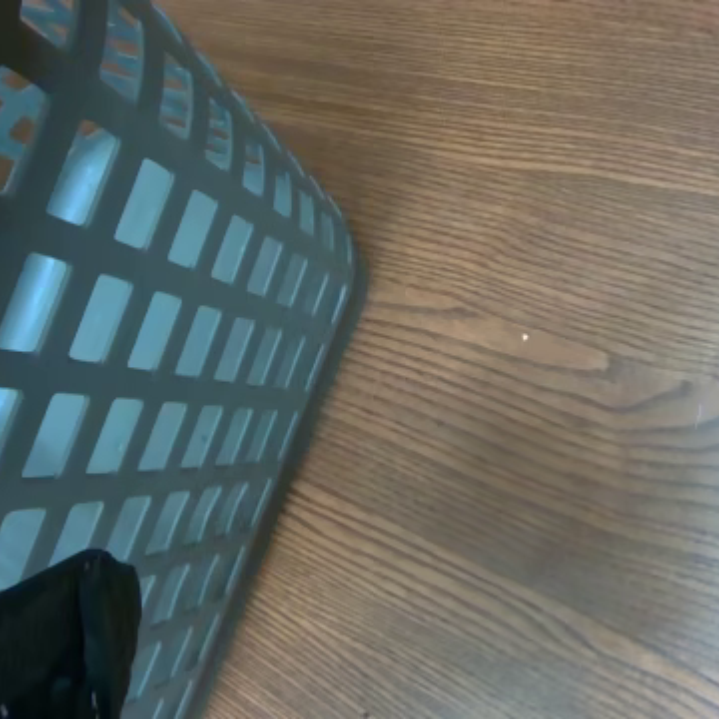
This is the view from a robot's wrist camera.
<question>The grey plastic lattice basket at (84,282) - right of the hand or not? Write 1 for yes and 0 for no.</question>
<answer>0</answer>
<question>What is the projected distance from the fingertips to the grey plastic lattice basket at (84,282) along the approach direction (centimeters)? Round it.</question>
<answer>~10 cm</answer>
